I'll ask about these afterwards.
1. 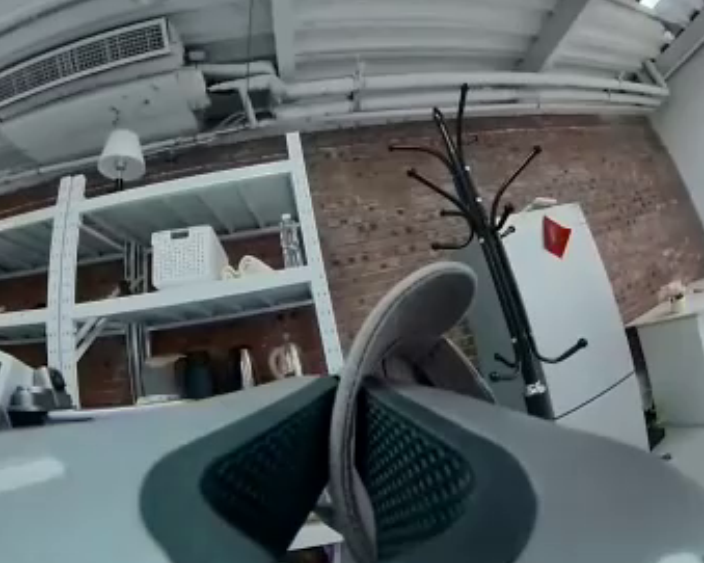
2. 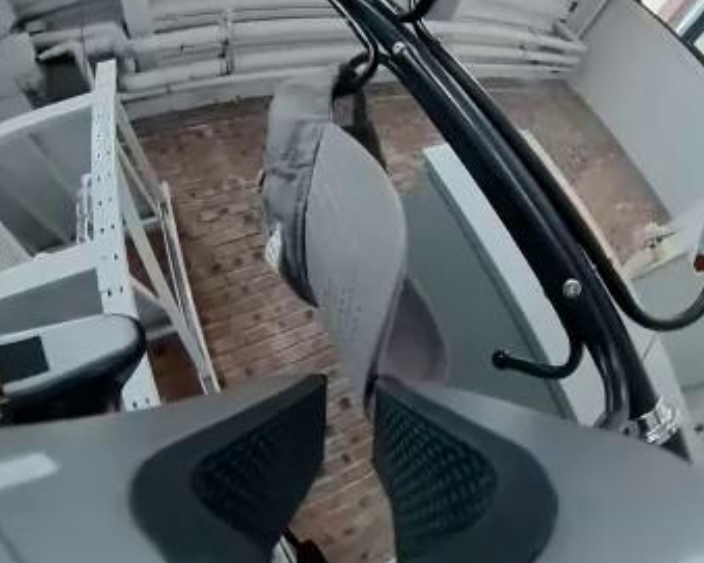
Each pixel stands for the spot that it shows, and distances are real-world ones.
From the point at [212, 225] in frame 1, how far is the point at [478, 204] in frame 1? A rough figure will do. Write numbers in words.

One hundred twenty-nine centimetres.

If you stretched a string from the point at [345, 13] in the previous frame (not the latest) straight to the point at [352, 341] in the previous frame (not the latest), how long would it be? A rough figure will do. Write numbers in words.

One hundred eighty-seven centimetres.

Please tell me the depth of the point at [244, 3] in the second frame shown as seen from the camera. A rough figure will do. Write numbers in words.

One hundred twenty-three centimetres.

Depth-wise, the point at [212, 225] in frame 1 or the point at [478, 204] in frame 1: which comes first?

The point at [478, 204] in frame 1.

